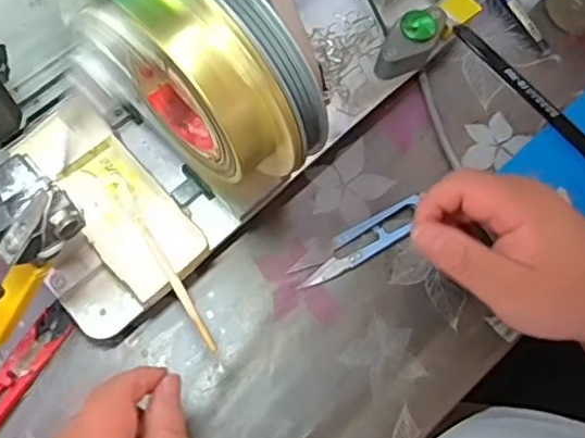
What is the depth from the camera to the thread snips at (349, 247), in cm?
41.0
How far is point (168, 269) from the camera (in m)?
0.36
